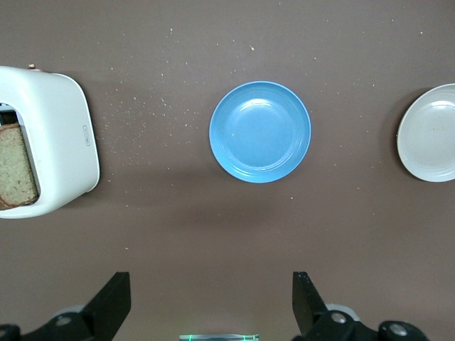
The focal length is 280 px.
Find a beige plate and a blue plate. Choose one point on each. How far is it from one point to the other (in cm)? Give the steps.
Beige plate: at (431, 133), depth ~ 56.2 cm
Blue plate: at (261, 131), depth ~ 55.4 cm
Offset across the image ~ 35.2 cm
Depth offset = 56.2 - 55.4 = 0.8 cm
Straight-line distance = sqrt(offset across the image**2 + depth offset**2) = sqrt(35.2**2 + 0.8**2) = 35.2 cm
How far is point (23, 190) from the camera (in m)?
0.386
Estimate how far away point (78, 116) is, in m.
0.488
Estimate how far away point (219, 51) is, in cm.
52.3
